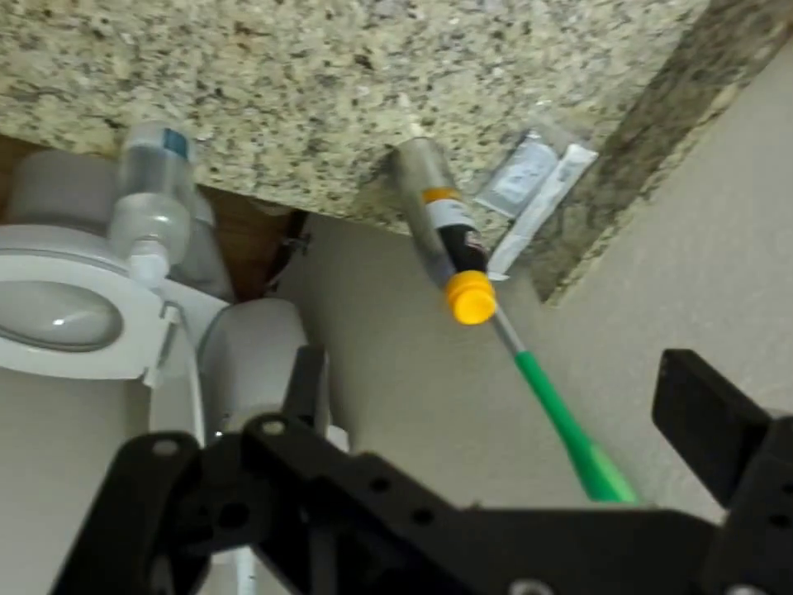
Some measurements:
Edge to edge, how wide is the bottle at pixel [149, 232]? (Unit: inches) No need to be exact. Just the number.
2

